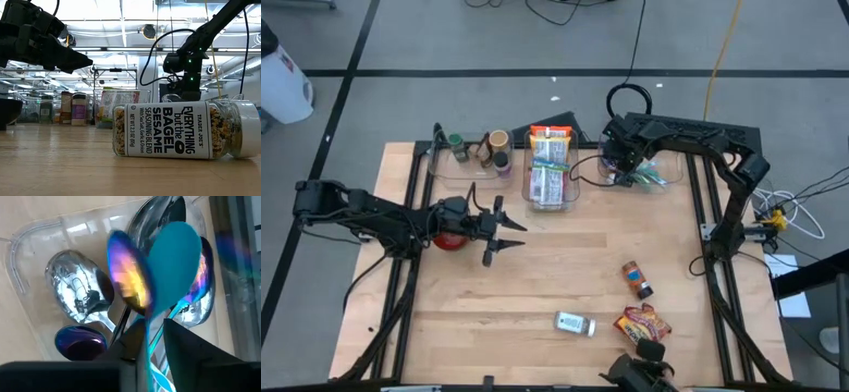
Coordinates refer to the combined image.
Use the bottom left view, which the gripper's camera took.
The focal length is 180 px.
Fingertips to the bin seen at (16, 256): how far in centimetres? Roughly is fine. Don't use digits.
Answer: ten centimetres
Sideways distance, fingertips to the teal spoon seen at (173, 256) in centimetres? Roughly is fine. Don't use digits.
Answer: right: one centimetre
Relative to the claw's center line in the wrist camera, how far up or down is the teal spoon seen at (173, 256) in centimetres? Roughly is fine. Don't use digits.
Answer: up: four centimetres
